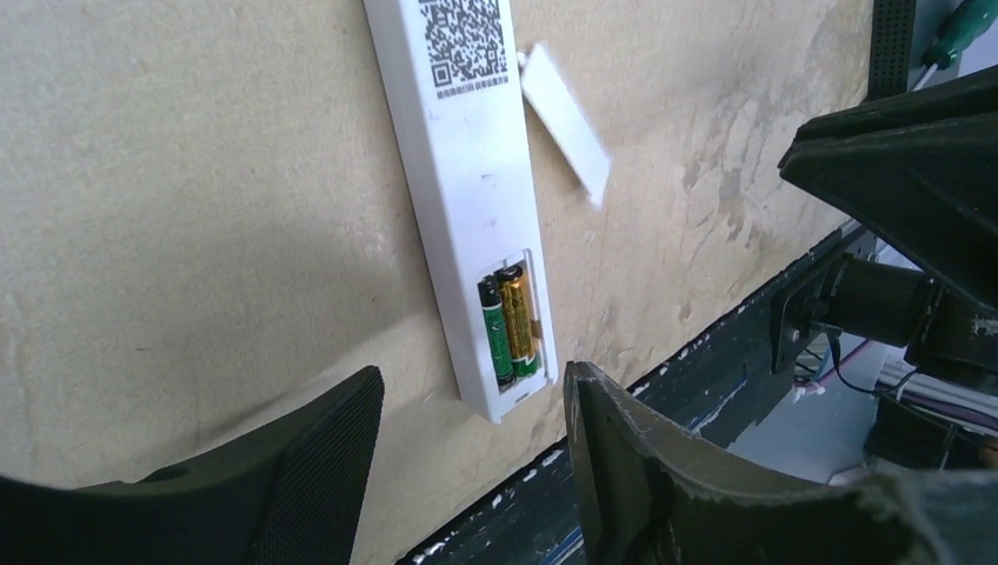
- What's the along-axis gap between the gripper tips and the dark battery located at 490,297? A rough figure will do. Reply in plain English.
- Looks like 1 in.
